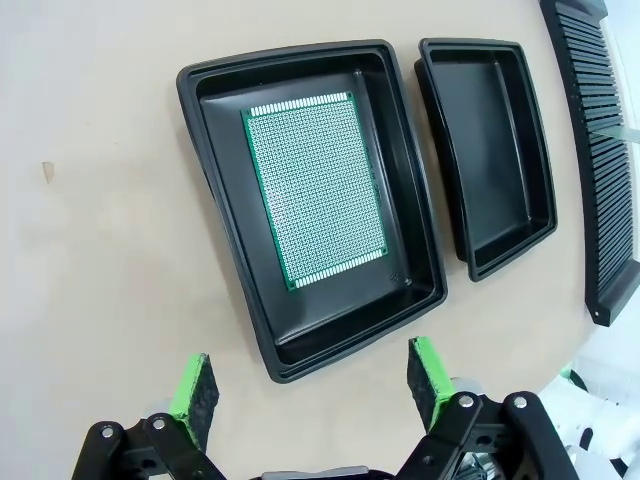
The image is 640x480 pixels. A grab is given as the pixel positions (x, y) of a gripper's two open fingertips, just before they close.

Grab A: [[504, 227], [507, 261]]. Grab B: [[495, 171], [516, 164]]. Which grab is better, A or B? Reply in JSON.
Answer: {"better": "A", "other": "misses"}

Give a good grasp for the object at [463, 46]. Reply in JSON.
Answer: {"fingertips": [[483, 222], [490, 285]]}

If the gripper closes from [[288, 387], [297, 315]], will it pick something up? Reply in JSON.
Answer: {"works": true}

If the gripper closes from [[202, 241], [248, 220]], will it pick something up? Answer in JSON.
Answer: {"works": true}

